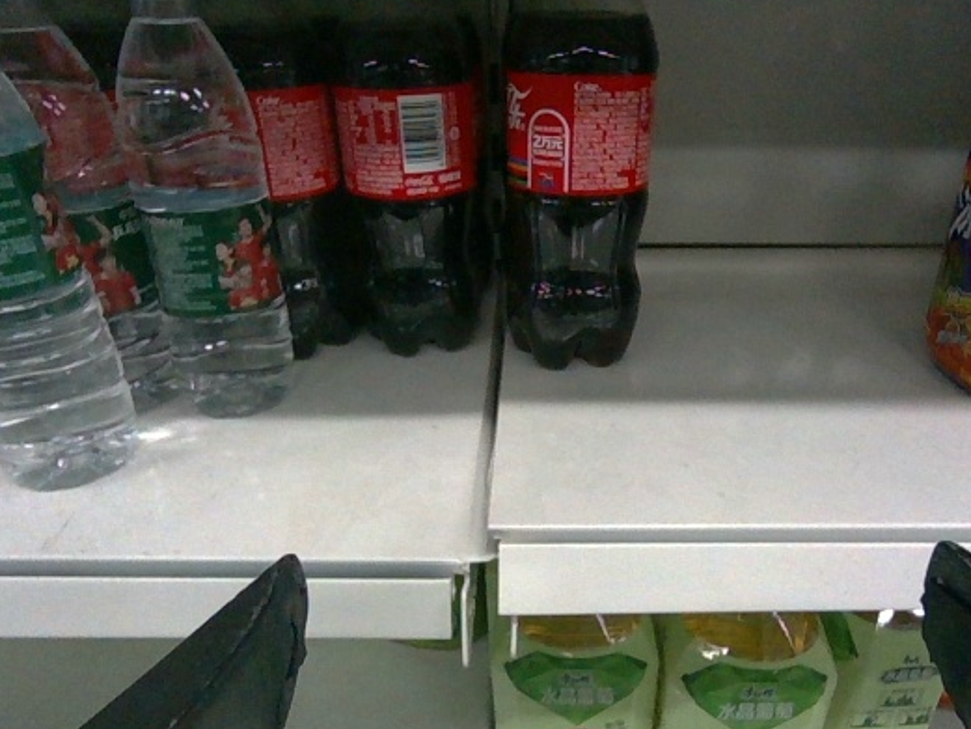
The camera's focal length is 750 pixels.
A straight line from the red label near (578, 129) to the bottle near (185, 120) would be 7.3 inches long.
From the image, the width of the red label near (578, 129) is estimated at 3.0 inches.
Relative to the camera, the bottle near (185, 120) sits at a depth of 13.4 inches.
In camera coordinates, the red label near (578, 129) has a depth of 14.8 inches.
